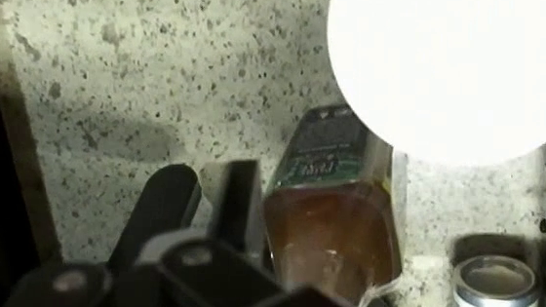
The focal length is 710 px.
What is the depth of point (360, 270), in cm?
31.1
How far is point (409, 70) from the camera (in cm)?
22.4
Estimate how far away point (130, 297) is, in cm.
11.3
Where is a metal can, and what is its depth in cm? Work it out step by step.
Position in the image: (497, 289)
Opposite edges: (453, 297), (539, 297)
Apparent size = 539 - 453 = 86 px
True size ≈ 5.2 cm
Depth = focal length * true size / apparent size = 710 * 5.2 / 86 = 42.9 cm
